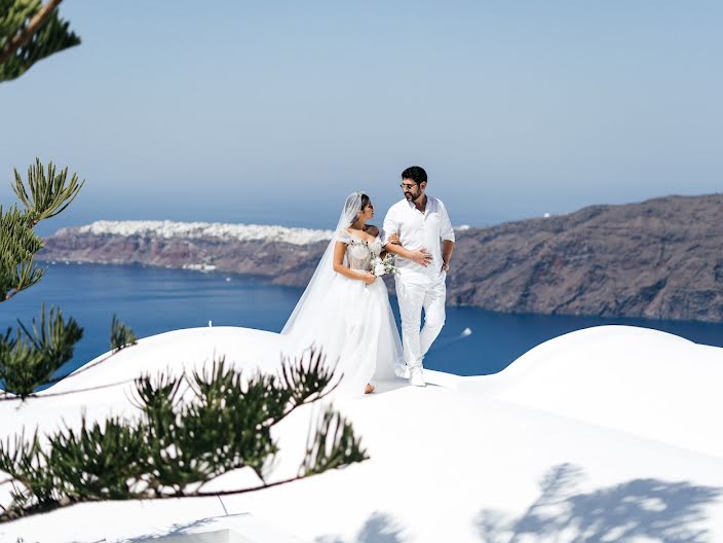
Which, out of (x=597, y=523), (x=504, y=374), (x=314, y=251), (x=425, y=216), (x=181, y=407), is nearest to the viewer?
(x=181, y=407)

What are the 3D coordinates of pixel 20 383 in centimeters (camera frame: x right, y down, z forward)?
(-98, 32, 245)

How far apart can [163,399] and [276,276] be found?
2480cm

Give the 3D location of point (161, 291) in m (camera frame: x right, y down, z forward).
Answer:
(-6.39, 0.64, 27.26)

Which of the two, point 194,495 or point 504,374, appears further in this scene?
point 504,374

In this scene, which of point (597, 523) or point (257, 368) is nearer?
point (257, 368)

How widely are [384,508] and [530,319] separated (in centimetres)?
2315

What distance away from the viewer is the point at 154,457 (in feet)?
7.45

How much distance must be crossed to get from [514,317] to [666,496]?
75.3 ft

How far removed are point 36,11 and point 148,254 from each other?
1213 inches

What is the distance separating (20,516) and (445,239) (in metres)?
3.90

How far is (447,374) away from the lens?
791 centimetres

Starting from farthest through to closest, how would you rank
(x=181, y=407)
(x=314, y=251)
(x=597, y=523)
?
1. (x=314, y=251)
2. (x=597, y=523)
3. (x=181, y=407)

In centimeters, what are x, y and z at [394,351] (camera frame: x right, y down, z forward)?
(24, 58, 624)

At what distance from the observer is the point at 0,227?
117 inches

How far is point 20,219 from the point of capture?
9.91 ft

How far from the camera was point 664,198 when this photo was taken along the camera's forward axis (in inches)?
1271

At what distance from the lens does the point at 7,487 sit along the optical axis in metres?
5.06

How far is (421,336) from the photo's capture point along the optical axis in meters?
6.14

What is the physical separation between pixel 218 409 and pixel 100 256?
30.6 m

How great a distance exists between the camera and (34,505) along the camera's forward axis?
2.62 metres

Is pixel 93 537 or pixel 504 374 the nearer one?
pixel 93 537

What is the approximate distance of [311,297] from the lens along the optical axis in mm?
6169
